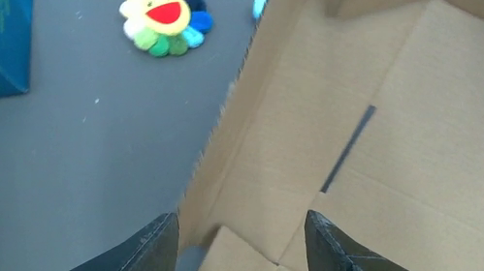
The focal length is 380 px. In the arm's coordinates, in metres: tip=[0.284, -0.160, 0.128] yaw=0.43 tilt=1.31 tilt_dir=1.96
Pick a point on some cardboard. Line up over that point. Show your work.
Cardboard: at (382, 111)
Where the gripper would land: (221, 265)
Error right in the picture: about 0.081 m
Error up in the picture: about 0.072 m
Picture right, in the arm's axes = (cos(yaw), sin(yaw)) = (cos(0.43), sin(0.43)) = (0.909, 0.417)
Picture up, in the arm's axes = (-sin(yaw), cos(yaw)) = (-0.417, 0.909)
Move = error right * picture right + error up * picture up = 0.081 * (0.909, 0.417) + 0.072 * (-0.417, 0.909) = (0.044, 0.099) m
New position = tip + move = (0.284, -0.160) + (0.044, 0.099) = (0.328, -0.061) m
Length of the move = sqrt(0.044^2 + 0.099^2) = 0.108 m
Lined up to begin with (within 0.02 m)? 0.108 >= 0.02, so no
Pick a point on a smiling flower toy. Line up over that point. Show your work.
Smiling flower toy: at (169, 21)
Where the gripper would land: (221, 265)
Error right in the picture: about -0.045 m
Error up in the picture: about 0.191 m
Picture right, in the arm's axes = (cos(yaw), sin(yaw)) = (cos(0.43), sin(0.43)) = (0.909, 0.417)
Picture up, in the arm's axes = (-sin(yaw), cos(yaw)) = (-0.417, 0.909)
Move = error right * picture right + error up * picture up = -0.045 * (0.909, 0.417) + 0.191 * (-0.417, 0.909) = (-0.121, 0.155) m
New position = tip + move = (0.284, -0.160) + (-0.121, 0.155) = (0.163, -0.005) m
Length of the move = sqrt((-0.121)^2 + 0.155^2) = 0.197 m
Lined up to begin with (within 0.02 m)? 0.197 >= 0.02, so no
